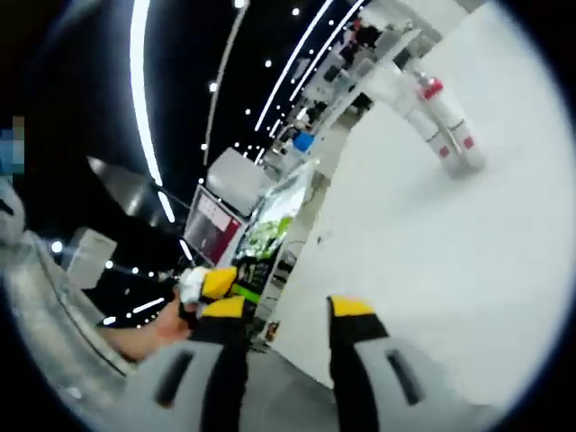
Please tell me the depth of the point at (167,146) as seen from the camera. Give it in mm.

2773

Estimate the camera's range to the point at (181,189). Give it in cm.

424

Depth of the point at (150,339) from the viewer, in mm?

183

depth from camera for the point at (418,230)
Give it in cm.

23

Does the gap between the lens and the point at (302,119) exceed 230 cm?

yes

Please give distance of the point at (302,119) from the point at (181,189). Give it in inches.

155

